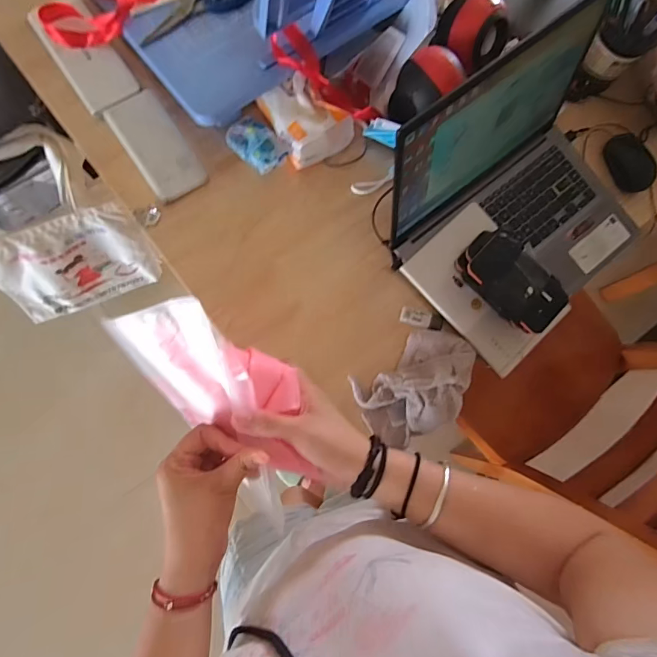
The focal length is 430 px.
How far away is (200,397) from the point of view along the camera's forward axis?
0.38 meters

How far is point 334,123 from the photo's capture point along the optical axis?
55.9 cm

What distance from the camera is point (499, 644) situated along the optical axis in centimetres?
20.6

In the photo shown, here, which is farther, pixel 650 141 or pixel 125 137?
pixel 650 141

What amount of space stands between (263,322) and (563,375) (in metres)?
0.87

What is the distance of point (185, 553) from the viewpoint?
0.33 meters

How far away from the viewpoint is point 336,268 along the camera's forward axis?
0.60m

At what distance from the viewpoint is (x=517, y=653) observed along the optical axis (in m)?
0.20

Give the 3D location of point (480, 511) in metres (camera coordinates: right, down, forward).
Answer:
(0.129, 0.155, 0.356)

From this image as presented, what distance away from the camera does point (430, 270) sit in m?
0.60

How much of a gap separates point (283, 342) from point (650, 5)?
2.340 feet

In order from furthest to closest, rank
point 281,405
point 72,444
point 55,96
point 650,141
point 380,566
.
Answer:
point 72,444, point 650,141, point 55,96, point 281,405, point 380,566

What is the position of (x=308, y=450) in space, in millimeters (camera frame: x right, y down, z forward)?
(-16, 101, 351)

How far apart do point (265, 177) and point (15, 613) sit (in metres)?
1.53

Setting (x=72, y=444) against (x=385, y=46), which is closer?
(x=385, y=46)

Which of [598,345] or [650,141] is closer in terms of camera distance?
[650,141]

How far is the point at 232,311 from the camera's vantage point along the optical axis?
1.911 feet

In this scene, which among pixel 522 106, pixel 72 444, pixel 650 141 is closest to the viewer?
pixel 522 106

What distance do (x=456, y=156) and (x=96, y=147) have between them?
0.49 m

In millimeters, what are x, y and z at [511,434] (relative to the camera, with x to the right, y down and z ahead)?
(526, 304, 1205)

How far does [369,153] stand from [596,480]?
0.70m

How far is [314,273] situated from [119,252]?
0.67 meters

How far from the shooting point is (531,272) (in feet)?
1.77
